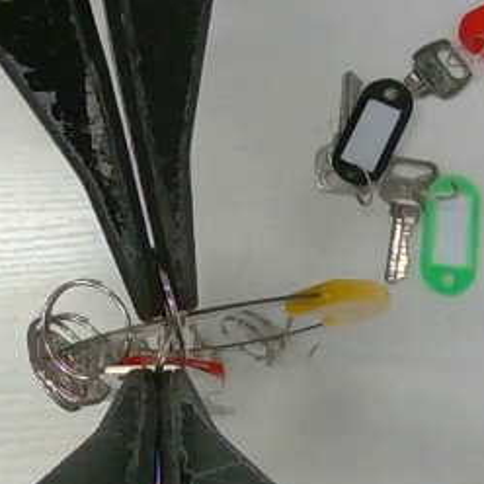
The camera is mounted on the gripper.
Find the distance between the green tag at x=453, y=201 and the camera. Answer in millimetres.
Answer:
306 millimetres.
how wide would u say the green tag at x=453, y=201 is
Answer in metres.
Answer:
0.021 metres.
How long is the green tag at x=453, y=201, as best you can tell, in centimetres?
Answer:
4.8 centimetres.
